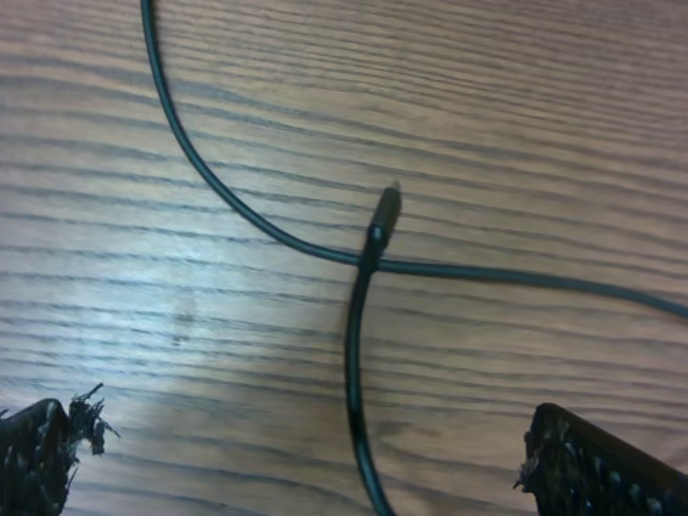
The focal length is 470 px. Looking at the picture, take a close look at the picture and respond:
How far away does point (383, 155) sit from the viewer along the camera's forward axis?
18.9 centimetres

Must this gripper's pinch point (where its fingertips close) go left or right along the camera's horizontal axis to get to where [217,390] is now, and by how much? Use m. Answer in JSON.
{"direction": "left", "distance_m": 0.038}

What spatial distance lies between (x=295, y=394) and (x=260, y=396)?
13mm

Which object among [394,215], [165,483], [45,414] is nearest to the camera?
[45,414]

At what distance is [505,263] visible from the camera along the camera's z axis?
0.630 feet

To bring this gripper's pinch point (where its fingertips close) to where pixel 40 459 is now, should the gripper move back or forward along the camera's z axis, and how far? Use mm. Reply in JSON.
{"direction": "back", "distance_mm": 17}

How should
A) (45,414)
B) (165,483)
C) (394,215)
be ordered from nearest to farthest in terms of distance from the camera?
(45,414) < (165,483) < (394,215)

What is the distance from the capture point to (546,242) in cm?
19.7

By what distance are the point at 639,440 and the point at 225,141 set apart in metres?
0.201

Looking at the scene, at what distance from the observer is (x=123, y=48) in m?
0.176

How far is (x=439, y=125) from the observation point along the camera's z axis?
19.6 cm

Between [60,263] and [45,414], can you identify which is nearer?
[45,414]

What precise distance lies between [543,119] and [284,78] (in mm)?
112

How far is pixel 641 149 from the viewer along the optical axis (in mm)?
212

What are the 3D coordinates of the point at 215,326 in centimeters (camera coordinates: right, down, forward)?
(-4.7, 2.5, 16.7)

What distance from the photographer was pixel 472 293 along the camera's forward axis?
7.38 inches

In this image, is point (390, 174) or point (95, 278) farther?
point (390, 174)

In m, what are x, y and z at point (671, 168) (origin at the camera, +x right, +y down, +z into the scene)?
(0.143, -0.039, 0.213)

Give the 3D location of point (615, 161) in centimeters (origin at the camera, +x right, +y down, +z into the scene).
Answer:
(11.7, -4.2, 20.9)

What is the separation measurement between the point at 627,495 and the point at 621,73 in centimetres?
20.3

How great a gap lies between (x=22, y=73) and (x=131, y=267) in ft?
0.284

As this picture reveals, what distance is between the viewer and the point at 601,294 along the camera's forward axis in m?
0.198

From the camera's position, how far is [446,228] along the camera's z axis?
19.0cm

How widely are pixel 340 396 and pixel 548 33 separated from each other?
18.1 cm

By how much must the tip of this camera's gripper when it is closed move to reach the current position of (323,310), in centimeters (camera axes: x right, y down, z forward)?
(0.0, -1.5, 8.1)

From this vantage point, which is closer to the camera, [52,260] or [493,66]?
[52,260]

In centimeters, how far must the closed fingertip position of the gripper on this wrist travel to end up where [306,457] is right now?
8.2
